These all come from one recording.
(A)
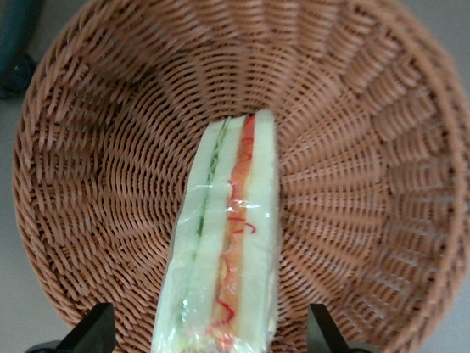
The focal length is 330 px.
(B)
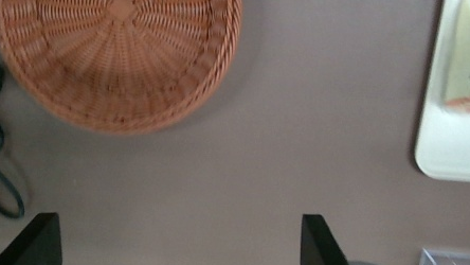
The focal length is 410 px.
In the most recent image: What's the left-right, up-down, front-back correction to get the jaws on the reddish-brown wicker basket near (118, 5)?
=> Left by 105 mm / up by 96 mm / forward by 364 mm.
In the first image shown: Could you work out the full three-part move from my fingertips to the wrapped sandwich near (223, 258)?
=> Right by 5 mm / up by 28 mm / back by 5 mm.
